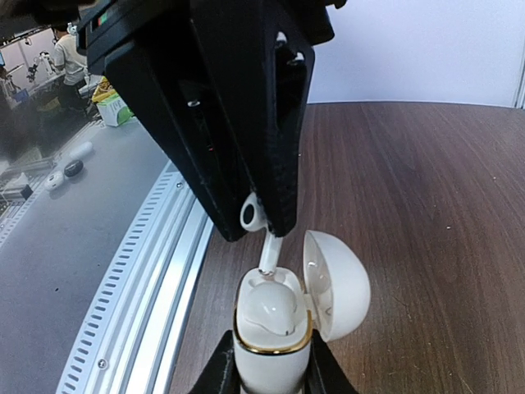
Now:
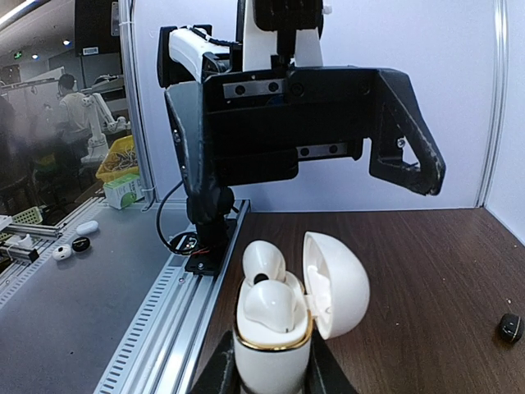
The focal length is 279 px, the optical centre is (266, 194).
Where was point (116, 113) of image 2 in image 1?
hidden
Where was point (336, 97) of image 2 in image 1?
out of view
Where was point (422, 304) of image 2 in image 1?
[474, 204]
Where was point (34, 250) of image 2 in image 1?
[27, 186]
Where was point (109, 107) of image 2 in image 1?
hidden
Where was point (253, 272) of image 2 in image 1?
moved
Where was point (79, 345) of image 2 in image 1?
[65, 279]
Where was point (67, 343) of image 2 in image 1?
[53, 279]
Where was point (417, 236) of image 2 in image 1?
[456, 129]
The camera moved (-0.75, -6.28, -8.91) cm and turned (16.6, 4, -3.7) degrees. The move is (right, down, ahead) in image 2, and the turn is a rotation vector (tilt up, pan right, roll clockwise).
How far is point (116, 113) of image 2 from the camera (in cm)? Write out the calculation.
In image 1: hidden, so can't triangulate
Depth by eye ≈ 118.8 cm
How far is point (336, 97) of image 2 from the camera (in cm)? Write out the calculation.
In image 1: out of view, so can't triangulate
Depth by eye ≈ 15.1 cm
